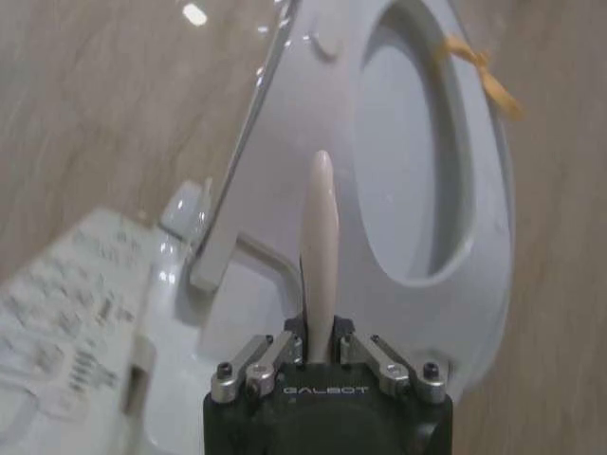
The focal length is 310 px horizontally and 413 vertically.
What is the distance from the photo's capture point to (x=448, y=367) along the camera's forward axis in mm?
415

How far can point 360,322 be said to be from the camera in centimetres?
34.3

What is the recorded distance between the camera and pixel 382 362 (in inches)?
4.79

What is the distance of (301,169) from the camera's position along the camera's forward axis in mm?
291

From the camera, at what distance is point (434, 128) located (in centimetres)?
47.8

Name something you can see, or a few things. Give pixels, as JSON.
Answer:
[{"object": "tapered handle", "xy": [319, 256]}]

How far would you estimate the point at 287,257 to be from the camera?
12.10 inches

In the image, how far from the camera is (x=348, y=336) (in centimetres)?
15.6
